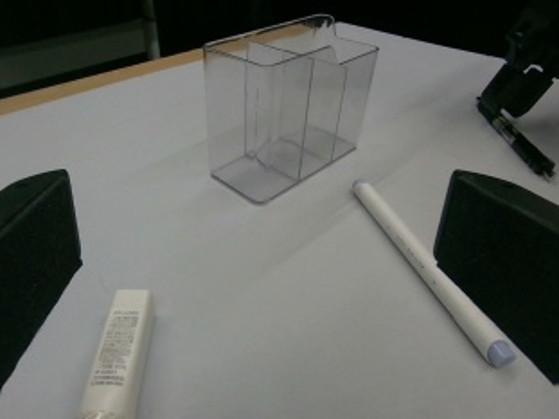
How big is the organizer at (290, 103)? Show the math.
Actual size ≈ 12.8 cm
Edges: (288, 21), (296, 185)
Size in the image = √((296 - 288)² + (185 - 21)²) = 164 px
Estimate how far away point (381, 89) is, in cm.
45.7
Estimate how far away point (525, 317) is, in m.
0.071
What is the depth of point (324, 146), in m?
0.306
